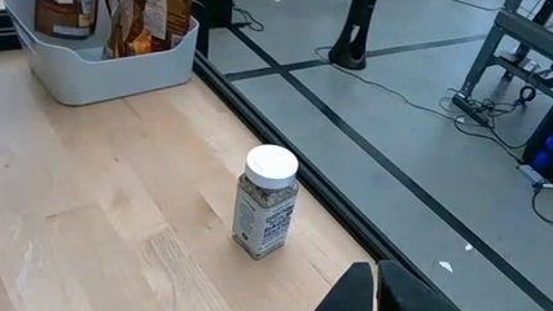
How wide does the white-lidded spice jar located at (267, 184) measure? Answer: 5.2 cm
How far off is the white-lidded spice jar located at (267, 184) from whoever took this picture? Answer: 35.2 cm
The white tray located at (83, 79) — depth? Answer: 48.4 cm
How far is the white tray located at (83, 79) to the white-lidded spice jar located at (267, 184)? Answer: 29.9 cm
